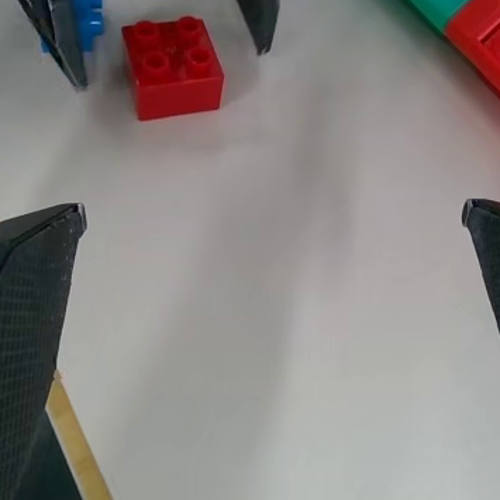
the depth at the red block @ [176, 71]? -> 19.7 centimeters
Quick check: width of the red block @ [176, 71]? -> 3.1 centimeters
